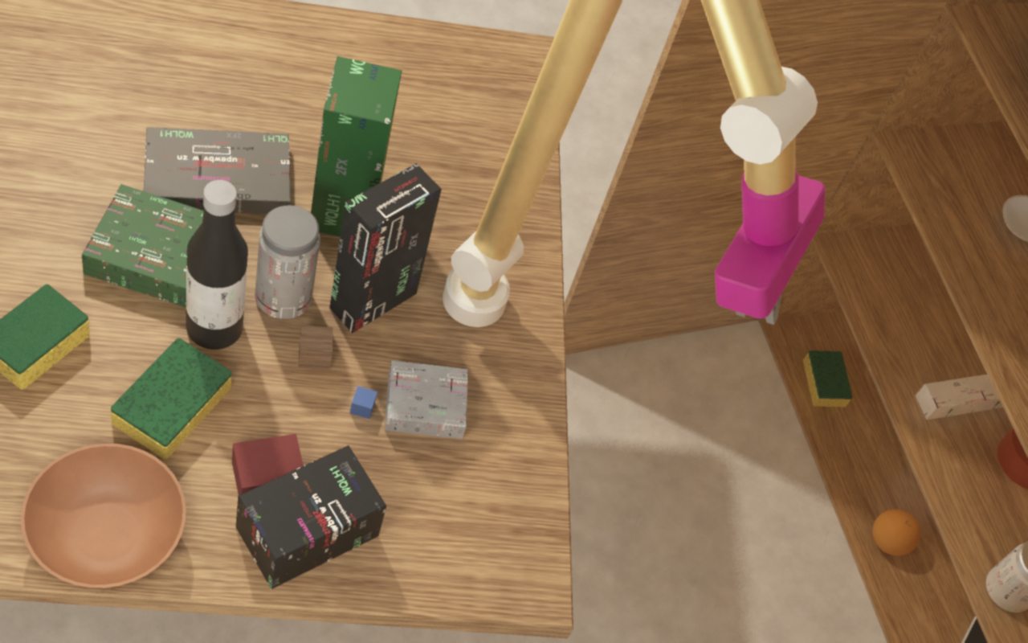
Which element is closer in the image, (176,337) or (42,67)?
(176,337)

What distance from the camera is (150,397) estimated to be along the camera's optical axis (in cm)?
146.4

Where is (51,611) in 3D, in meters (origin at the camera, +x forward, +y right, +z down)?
(2.059, -0.653, 0.409)

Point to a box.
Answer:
[383,247]

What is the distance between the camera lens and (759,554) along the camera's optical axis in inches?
91.59

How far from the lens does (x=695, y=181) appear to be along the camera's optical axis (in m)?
2.132

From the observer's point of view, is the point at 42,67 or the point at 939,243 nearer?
the point at 42,67

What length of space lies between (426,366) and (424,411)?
0.055 metres

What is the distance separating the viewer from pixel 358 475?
141.9cm

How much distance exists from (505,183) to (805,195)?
0.310m

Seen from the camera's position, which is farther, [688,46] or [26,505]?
[688,46]

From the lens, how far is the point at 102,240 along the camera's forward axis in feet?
5.088

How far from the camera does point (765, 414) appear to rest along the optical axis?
8.134 ft

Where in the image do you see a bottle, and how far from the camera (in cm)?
(216, 272), 143.2 cm

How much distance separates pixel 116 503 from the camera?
142.6 centimetres

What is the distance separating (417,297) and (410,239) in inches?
5.14

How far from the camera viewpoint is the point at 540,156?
54.73 inches

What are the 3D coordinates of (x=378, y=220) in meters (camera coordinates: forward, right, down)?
(1.442, -0.134, -0.100)

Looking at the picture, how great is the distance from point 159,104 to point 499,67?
428 mm
